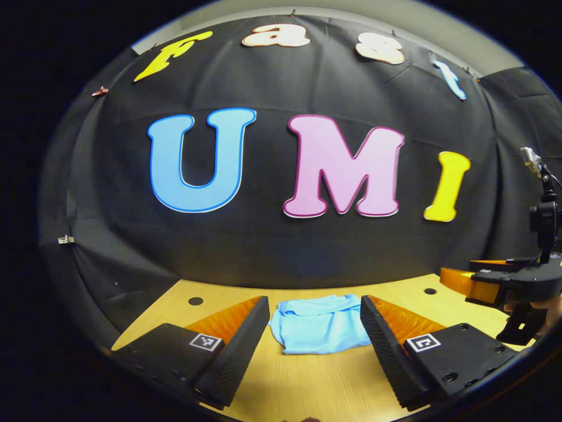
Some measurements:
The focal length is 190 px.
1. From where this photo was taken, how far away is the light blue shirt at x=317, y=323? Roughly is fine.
The estimated depth of the light blue shirt at x=317, y=323 from the camera is 0.41 m.
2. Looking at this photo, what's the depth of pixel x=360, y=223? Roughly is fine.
From the look of it, pixel x=360, y=223 is 0.52 m from the camera.
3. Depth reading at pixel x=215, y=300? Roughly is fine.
Pixel x=215, y=300 has a depth from the camera of 0.52 m.
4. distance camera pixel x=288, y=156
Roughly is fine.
The estimated depth of pixel x=288, y=156 from the camera is 0.47 m.
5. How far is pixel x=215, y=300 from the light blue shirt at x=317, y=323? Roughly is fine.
In the real scene, pixel x=215, y=300 and the light blue shirt at x=317, y=323 are separated by 0.33 m, point to point.
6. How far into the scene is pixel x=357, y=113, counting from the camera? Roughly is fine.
The range from the camera to pixel x=357, y=113 is 0.45 m.
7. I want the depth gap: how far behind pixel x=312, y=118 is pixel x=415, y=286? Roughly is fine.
Subtracting the depth of pixel x=312, y=118 from that of pixel x=415, y=286 gives 0.08 m.
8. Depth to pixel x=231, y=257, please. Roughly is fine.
From where the picture was taken, pixel x=231, y=257 is about 0.55 m away.
